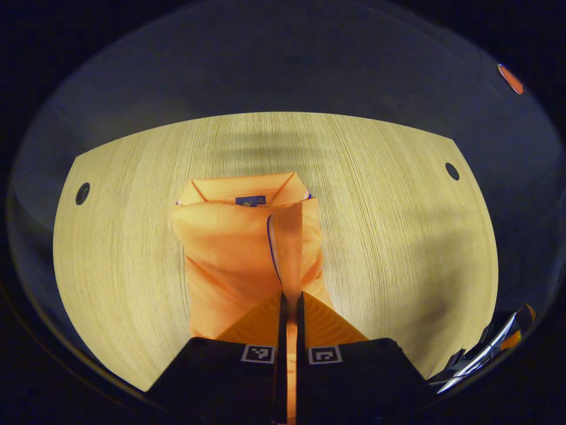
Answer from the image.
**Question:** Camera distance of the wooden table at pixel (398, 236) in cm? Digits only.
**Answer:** 23.9

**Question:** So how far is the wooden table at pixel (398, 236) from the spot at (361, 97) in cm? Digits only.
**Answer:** 29.0

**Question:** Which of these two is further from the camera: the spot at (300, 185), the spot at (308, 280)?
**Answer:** spot at (300, 185)

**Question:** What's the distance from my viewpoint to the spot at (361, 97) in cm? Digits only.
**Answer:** 26.9

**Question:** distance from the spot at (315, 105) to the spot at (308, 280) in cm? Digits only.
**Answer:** 33.6

